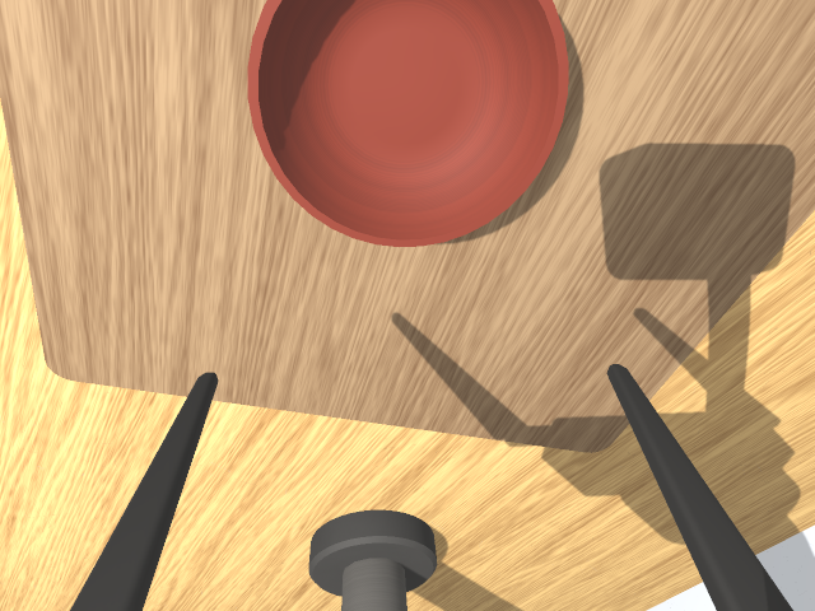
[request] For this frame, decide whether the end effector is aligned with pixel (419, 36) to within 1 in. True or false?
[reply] False
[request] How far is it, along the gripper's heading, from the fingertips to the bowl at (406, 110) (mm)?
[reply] Close to 88 mm.
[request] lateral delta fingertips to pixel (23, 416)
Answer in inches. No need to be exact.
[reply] Estimate: 8 in left.
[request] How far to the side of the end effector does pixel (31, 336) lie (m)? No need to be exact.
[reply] Probably 0.17 m left.
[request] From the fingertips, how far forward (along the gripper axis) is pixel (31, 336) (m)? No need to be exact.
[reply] That'd be 0.08 m.
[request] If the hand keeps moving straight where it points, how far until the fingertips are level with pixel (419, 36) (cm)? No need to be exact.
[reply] Around 9 cm forward.
